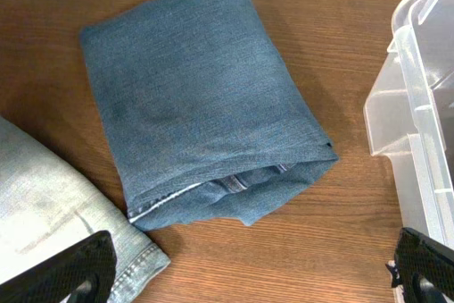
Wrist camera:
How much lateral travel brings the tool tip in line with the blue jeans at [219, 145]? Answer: left: 3.3 cm
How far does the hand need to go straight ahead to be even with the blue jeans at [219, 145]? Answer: 15.5 cm
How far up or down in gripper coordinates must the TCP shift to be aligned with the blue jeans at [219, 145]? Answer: down: 4.1 cm
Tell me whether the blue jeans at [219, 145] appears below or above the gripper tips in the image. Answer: above
